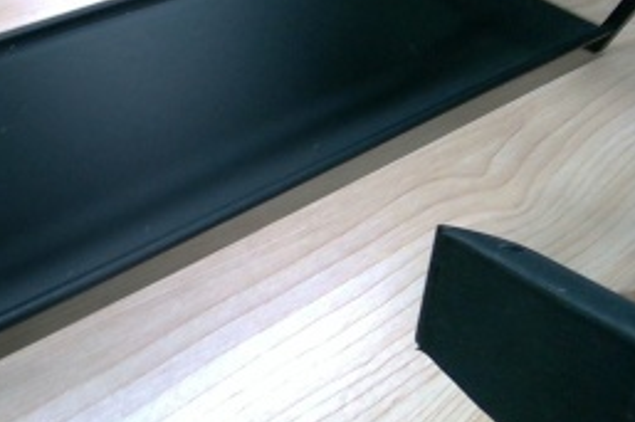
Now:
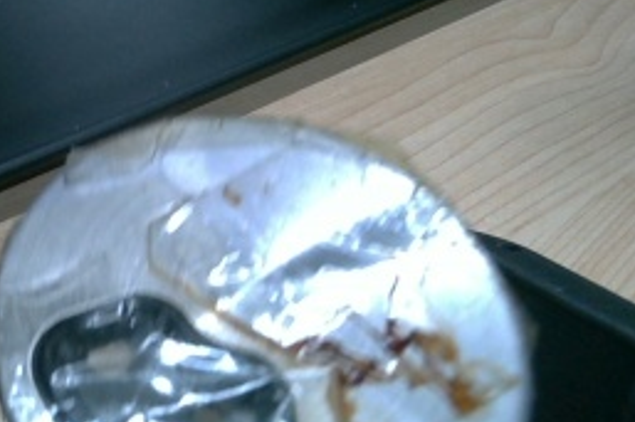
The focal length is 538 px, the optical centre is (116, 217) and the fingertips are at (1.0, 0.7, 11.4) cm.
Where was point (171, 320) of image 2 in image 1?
out of view
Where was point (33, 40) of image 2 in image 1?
[35, 175]
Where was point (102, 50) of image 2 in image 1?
[96, 189]
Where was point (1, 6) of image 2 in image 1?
[7, 135]
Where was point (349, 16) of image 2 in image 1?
[311, 158]
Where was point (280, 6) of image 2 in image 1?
[254, 144]
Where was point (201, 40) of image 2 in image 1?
[183, 181]
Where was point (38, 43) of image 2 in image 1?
[40, 178]
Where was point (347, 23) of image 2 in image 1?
[307, 169]
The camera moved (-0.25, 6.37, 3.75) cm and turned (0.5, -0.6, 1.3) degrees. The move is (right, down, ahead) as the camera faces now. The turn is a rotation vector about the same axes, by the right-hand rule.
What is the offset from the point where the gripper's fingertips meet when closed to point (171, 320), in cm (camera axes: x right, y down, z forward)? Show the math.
In image 1: out of view, so can't triangulate
Depth by eye ~ 7.3 cm
Right of the camera = (x - centre x) * depth / focal length = (171 - 116) * 7.3 / 538 = 0.7 cm
Down from the camera = (y - centre y) * depth / focal length = (320 - 217) * 7.3 / 538 = 1.4 cm
Offset = (right, down, depth) - fingertips = (0.7, 1.4, 7.3) - (1.0, 0.7, 11.4) = (-0.3, 0.7, -4.1) cm
Is that point where the fingertips would close? maybe
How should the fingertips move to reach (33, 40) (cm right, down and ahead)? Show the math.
In image 1: (35, 175)
Lens distortion: small
Corrected for the turn = (35, 175) rotated by (-0.5, 0.6, -1.3) degrees = (40, 182)
Parallax in y = 182 - 40 = 142 px
Pixels from centre = 182 - 217 = -35 px
Depth = (focal length * move down - pixels from centre * move ahead) / parallax = (538 * 6.37 - (-35) * 3.75) / 142 = (3427.06 - (-131.25)) / 142 = 3558.31 / 142 = 25.1 cm
Right of the camera = (x - centre x) * depth / focal length = (33 - 116) * 25.1 / 538 = -3.9 cm
Down from the camera = (y - centre y) * depth / focal length = (40 - 217) * 25.1 / 538 = -8.3 cm
Offset = (right, down, depth) - fingertips = (-3.9, -8.3, 25.1) - (1.0, 0.7, 11.4) = (-4.9, -9.0, 13.7) cm
Is that point where the fingertips would close? no
